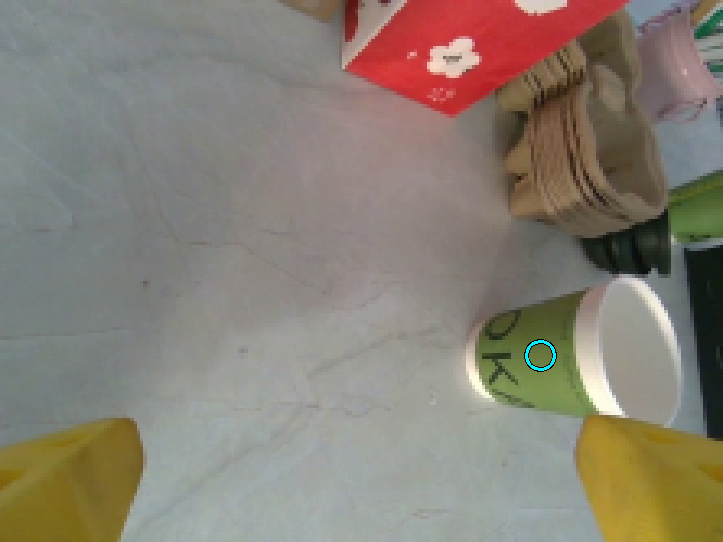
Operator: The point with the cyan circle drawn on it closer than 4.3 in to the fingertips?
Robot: Nope
